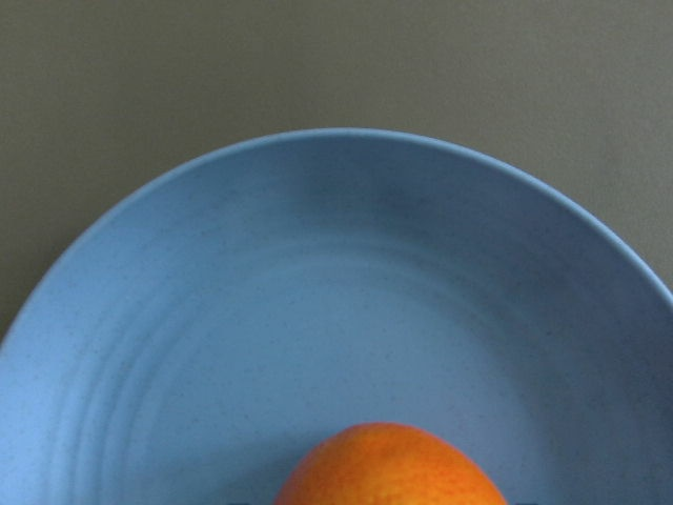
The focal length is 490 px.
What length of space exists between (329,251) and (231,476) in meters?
0.083

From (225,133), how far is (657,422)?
0.175 meters

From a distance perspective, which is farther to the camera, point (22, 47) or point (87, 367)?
point (22, 47)

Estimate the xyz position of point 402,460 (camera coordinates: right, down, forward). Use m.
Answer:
(0.016, 0.052, 0.121)

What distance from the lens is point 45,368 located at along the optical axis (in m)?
0.159

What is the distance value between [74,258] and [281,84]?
96 millimetres

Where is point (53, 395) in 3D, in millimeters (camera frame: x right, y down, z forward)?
(-95, 48, 162)

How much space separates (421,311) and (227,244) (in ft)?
0.231

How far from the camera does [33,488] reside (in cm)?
15.9

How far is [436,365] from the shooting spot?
0.163 meters

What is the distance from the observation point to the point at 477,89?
0.177 meters

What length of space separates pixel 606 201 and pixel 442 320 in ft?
0.228

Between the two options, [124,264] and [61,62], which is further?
[61,62]

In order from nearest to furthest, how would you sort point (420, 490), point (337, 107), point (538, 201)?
point (420, 490) < point (538, 201) < point (337, 107)

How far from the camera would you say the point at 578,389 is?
0.156 metres

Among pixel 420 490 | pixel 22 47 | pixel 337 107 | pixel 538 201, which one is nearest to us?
pixel 420 490

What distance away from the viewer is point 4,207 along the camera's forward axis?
0.637ft

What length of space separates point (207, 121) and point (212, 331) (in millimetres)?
81

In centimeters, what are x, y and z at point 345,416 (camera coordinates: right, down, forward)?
(0.3, 5.6, 16.4)

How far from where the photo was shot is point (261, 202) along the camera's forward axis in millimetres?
163

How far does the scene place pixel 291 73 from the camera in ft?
0.613

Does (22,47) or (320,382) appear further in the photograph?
(22,47)

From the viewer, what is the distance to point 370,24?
186 mm
